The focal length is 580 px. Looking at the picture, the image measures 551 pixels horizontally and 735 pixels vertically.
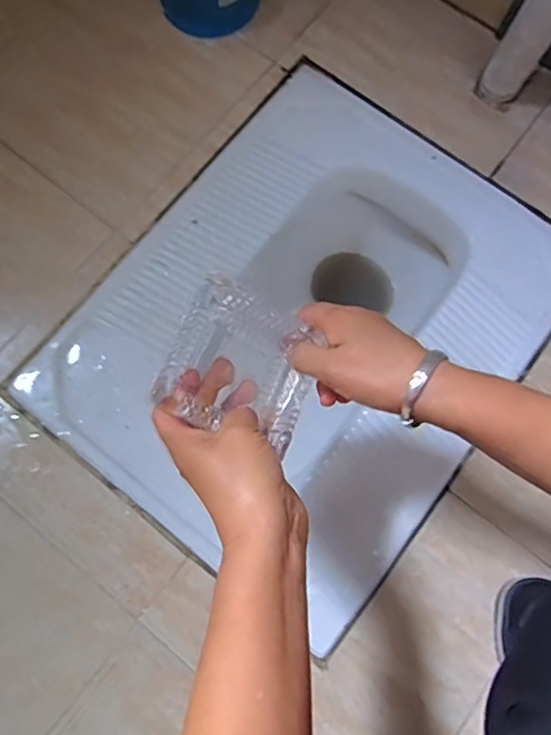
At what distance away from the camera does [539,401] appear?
1.153 feet

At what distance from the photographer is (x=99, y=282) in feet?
2.18

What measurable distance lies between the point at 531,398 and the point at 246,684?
223mm

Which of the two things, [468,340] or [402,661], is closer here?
[402,661]

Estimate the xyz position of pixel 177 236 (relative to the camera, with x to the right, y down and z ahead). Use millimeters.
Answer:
(-116, -154, 679)

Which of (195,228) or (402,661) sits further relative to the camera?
(195,228)

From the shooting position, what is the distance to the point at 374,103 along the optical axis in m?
0.73

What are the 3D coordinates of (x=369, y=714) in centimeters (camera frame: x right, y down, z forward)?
(8.8, 33.1, 56.6)

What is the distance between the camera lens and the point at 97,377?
25.15 inches

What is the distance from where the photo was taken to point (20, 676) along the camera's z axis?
1.815ft

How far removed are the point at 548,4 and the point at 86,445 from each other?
0.66m

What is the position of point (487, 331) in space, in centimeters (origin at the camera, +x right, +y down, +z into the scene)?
(23.8, -4.0, 68.1)

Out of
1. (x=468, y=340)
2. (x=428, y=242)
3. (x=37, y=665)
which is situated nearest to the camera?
(x=37, y=665)

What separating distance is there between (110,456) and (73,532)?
85mm

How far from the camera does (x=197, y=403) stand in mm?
411

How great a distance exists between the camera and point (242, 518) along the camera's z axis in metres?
0.33

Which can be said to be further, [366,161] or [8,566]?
[366,161]

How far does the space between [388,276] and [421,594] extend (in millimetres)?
440

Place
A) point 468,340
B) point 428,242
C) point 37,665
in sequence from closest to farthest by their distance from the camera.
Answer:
point 37,665
point 468,340
point 428,242

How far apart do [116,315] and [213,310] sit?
10.58 inches

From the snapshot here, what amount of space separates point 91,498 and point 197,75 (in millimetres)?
525

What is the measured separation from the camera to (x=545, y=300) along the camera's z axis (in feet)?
2.28

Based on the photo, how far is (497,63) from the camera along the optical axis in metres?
0.69
